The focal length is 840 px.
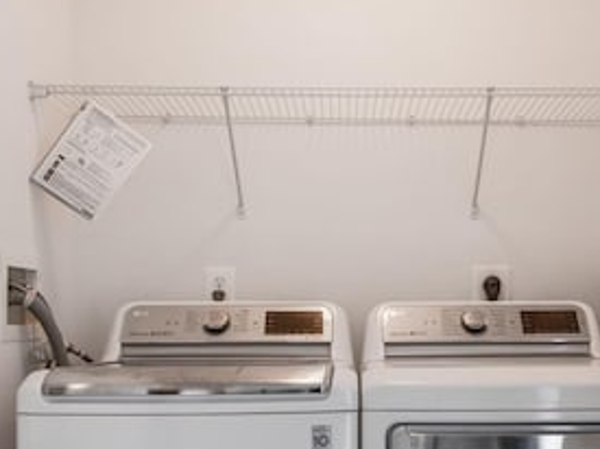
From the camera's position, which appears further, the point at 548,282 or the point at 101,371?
the point at 548,282

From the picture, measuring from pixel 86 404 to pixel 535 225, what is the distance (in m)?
1.40

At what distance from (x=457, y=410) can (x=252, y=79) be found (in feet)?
4.15

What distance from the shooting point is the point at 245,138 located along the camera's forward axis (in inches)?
97.8

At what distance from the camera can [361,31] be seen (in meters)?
2.50

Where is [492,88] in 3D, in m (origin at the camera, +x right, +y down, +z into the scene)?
(0.54, -0.38, 2.37)

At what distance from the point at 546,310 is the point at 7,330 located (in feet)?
4.29

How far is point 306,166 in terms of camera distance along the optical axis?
247 cm

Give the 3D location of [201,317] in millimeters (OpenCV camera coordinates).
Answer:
(-245, 236, 2121)

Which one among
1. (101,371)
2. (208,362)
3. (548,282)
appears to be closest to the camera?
(101,371)

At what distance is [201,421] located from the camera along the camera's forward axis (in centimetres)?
164

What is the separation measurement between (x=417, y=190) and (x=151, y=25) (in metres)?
0.91

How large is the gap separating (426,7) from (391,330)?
1012 millimetres

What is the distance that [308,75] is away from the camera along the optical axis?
2.49 m

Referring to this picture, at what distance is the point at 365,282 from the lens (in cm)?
243

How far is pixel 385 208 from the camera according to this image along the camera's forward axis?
8.07 feet

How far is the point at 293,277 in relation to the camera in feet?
7.99

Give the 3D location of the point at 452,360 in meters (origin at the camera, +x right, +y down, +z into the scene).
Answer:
(0.37, 0.33, 2.01)

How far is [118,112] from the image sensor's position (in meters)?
2.50

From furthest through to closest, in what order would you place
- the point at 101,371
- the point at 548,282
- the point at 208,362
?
the point at 548,282
the point at 208,362
the point at 101,371

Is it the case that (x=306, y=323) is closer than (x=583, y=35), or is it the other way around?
(x=306, y=323)

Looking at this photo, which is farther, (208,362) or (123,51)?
(123,51)

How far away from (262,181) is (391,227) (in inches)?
15.7
